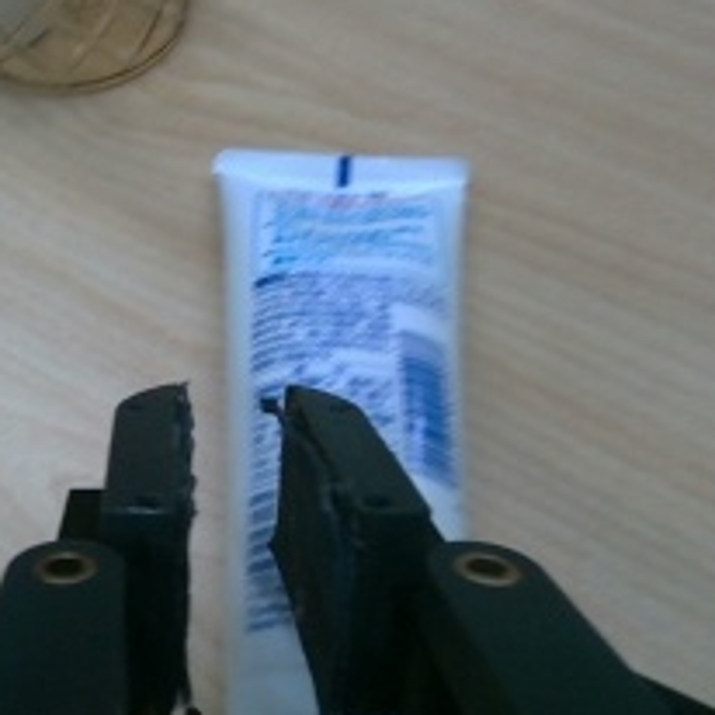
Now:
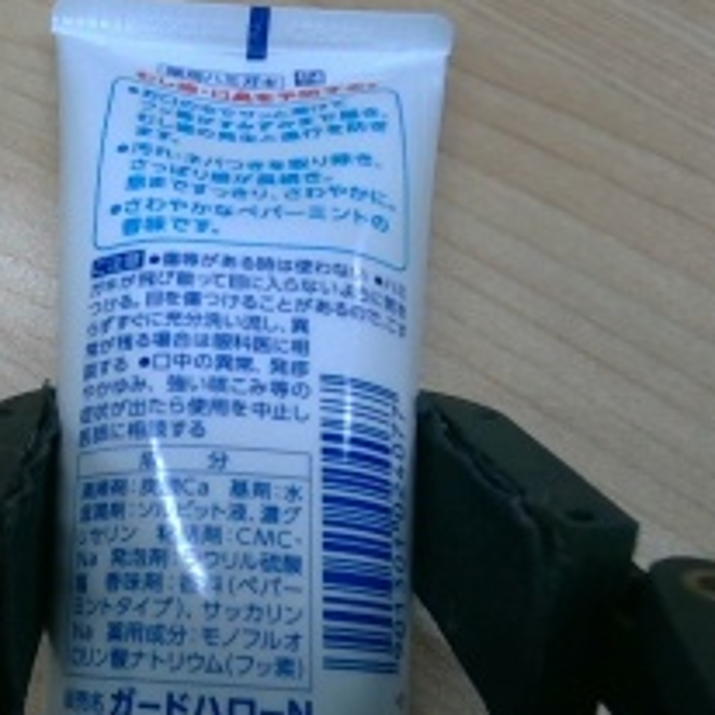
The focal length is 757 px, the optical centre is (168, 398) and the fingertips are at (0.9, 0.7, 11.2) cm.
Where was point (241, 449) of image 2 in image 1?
[352, 364]
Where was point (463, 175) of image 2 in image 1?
[484, 254]
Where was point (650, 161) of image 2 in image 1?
[607, 247]
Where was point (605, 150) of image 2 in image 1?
[576, 241]
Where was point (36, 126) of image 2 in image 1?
[202, 228]
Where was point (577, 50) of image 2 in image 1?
[553, 184]
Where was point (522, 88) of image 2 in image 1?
[518, 206]
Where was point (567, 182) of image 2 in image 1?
[553, 259]
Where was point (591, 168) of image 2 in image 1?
[568, 251]
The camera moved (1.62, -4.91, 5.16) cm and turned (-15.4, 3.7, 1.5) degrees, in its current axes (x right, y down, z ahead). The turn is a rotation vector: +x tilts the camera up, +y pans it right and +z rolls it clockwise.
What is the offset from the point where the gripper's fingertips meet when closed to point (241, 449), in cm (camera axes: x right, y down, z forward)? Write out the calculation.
In image 1: (352, 364)
Lens distortion: small
With the camera's turn undone = (352, 364) rotated by (15.4, -3.7, -1.5) degrees = (305, 150)
Disparity in y = 150 − 449 = -299 px
Pixels from centre = 150 − 398 = -248 px
Depth = (focal length × move down − pixels from centre × move ahead) / disparity = (757 × (-4.91) − (-248) × 5.16) / (-299) = (-3716.87 − (-1279.68)) / (-299) = -2437.19 / (-299) = 8.2 cm
Right of the camera = (x − centre x) × depth / focal length = (241 − 168) × 8.2 / 757 = 0.8 cm
Down from the camera = (y − centre y) × depth / focal length = (449 − 398) × 8.2 / 757 = 0.6 cm
From the fingertips = (right, down, depth) − fingertips = (0.8, 0.6, 8.2) − (0.9, 0.7, 11.2) = (-0.1, -0.1, -3.0) cm
Between the fingers? maybe
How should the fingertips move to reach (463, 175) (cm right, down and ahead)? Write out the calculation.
In image 1: (484, 254)
Lens distortion: small
With the camera's turn undone = (484, 254) rotated by (15.4, -3.7, -1.5) degrees = (448, 24)
Disparity in y = 24 − 175 = -151 px
Pixels from centre = 24 − 398 = -374 px
Depth = (focal length × move down − pixels from centre × move ahead) / disparity = (757 × (-4.91) − (-374) × 5.16) / (-151) = (-3716.87 − (-1929.84)) / (-151) = -1787.03 / (-151) = 11.8 cm
Right of the camera = (x − centre x) × depth / focal length = (463 − 168) × 11.8 / 757 = 4.6 cm
Down from the camera = (y − centre y) × depth / focal length = (175 − 398) × 11.8 / 757 = -3.5 cm
From the fingertips = (right, down, depth) − fingertips = (4.6, -3.5, 11.8) − (0.9, 0.7, 11.2) = (3.7, -4.2, 0.6) cm
Between the fingers? no
